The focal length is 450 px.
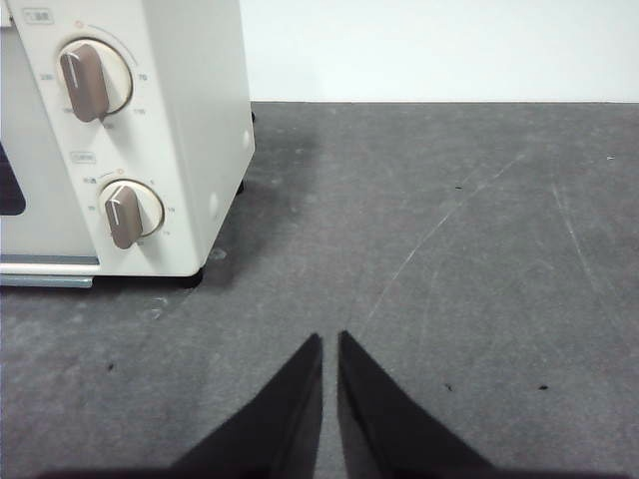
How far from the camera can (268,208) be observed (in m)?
0.42

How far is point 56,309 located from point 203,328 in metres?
0.10

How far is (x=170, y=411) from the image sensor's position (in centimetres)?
23.9

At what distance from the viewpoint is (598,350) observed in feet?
0.90

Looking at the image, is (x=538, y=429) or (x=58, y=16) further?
(x=538, y=429)

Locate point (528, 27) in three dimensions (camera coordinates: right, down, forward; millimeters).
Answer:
(281, -295, 633)

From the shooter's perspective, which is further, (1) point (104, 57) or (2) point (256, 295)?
(2) point (256, 295)

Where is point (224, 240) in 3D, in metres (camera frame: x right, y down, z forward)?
(-0.086, 0.002, 0.375)

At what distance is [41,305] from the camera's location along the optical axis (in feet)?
1.01

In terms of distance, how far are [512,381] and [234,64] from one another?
0.31m

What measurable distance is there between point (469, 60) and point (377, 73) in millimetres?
134

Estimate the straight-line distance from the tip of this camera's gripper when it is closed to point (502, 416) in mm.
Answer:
159

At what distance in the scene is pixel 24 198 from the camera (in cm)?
26.8

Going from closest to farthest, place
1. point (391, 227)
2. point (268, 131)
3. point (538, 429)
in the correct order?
point (538, 429), point (391, 227), point (268, 131)

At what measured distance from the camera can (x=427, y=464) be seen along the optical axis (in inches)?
2.59

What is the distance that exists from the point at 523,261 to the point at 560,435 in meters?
0.15

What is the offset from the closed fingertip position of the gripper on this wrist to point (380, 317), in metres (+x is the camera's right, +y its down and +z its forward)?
(0.035, 0.024, 0.176)

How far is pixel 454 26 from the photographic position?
63.5 centimetres

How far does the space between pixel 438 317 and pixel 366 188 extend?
0.635 feet

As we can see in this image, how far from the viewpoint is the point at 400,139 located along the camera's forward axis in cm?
57.1

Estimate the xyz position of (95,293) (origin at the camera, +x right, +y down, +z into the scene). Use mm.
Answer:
(-163, 39, 319)

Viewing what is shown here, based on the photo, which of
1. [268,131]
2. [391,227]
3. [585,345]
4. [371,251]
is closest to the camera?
[585,345]

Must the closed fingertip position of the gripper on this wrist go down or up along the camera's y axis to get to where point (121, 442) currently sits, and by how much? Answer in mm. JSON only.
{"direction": "down", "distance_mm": 72}

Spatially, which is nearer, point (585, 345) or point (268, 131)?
point (585, 345)

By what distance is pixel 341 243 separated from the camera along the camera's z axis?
1.220 ft

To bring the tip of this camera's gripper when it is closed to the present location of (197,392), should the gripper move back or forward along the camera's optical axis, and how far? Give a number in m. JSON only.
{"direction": "forward", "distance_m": 0.126}

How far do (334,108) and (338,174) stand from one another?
8.85 inches
